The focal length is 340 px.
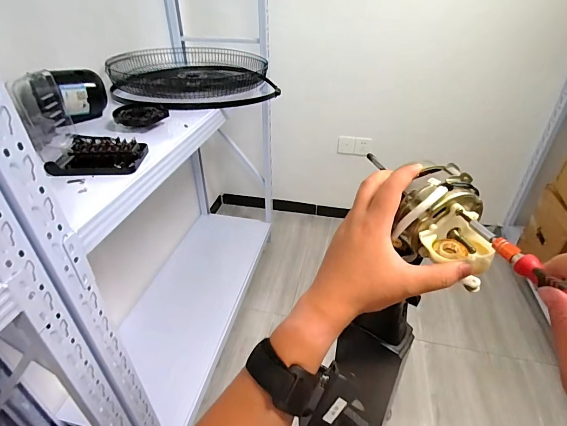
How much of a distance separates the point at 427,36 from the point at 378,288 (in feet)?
5.570

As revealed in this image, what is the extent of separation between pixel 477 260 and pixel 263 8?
131.7cm

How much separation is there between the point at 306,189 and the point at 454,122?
834mm

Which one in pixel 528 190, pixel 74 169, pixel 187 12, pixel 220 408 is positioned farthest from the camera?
pixel 528 190

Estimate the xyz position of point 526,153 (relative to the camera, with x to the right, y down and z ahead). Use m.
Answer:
(1.162, -0.283, 1.606)

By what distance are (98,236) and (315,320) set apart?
41.6 centimetres

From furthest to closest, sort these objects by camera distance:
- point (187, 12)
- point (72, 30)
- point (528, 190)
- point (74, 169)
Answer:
point (528, 190)
point (187, 12)
point (72, 30)
point (74, 169)

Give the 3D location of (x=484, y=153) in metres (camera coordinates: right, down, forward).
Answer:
(1.026, -0.303, 1.720)

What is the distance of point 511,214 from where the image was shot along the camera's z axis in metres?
1.753

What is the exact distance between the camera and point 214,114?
3.036 feet

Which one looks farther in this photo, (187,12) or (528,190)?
(528,190)

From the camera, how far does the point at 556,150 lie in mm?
1557

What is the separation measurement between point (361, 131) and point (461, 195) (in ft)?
5.193

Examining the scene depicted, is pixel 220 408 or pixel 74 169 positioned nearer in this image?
pixel 220 408

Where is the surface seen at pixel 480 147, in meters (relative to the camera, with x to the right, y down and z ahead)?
(1.008, -0.336, 1.721)

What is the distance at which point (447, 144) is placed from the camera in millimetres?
1788

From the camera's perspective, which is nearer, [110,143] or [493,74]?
[110,143]

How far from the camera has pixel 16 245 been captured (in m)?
0.422

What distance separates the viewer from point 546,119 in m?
1.501

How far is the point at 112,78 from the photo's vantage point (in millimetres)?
1060

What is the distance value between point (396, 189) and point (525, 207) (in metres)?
1.820

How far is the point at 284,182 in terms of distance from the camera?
5.864 ft

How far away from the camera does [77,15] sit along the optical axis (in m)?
1.040
